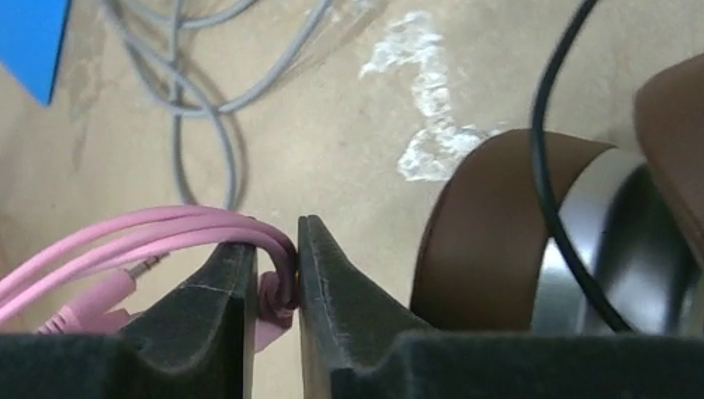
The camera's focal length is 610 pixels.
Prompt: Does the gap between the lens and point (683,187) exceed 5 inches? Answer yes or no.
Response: no

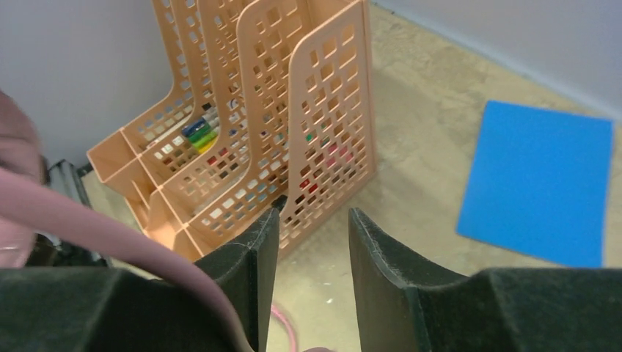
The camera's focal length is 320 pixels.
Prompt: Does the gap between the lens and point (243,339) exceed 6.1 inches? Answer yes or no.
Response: no

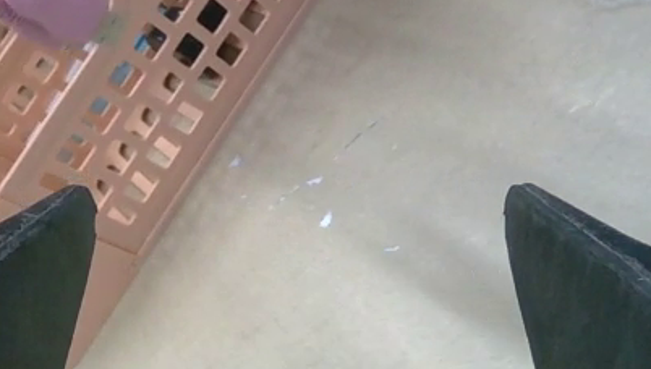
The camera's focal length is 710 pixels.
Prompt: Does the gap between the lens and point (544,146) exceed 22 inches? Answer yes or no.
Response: no

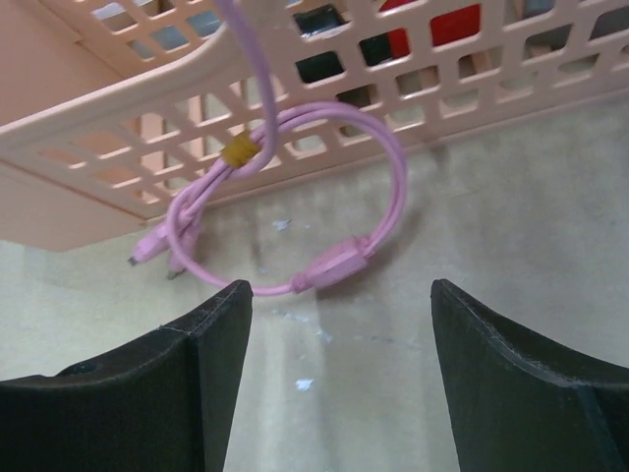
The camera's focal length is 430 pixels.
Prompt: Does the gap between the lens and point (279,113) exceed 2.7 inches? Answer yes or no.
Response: yes

